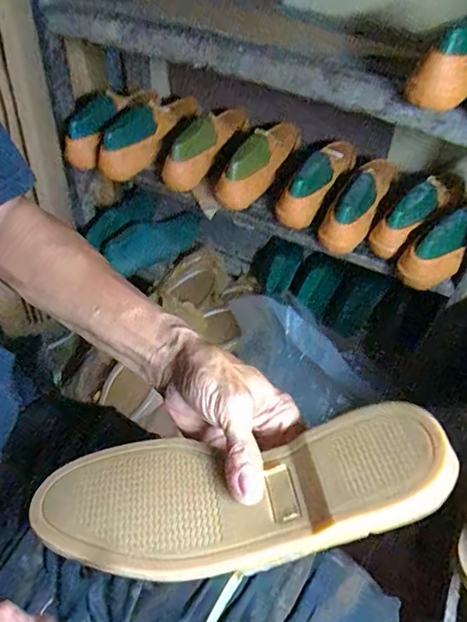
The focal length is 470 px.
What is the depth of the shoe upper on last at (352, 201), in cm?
87.0
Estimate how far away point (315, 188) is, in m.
0.88
